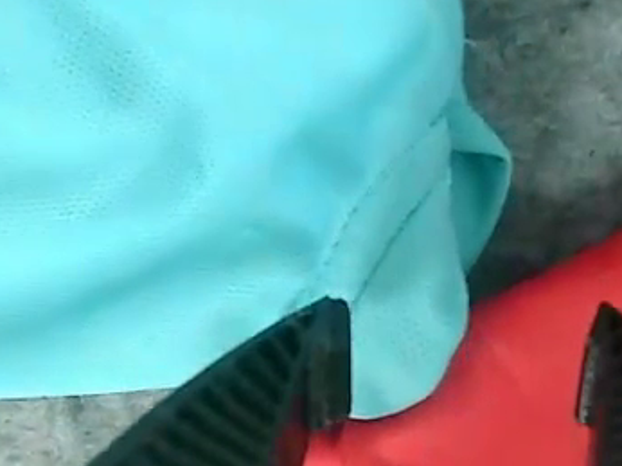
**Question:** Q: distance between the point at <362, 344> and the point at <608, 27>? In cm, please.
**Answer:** 7.9 centimetres

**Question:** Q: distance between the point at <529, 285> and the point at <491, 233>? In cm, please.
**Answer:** 2.9 centimetres

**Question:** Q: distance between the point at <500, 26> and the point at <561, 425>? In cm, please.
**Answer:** 7.8 centimetres

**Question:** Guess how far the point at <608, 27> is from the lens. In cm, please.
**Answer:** 15.5 centimetres

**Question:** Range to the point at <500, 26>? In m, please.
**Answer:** 0.158 metres

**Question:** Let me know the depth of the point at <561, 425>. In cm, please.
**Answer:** 14.7 centimetres

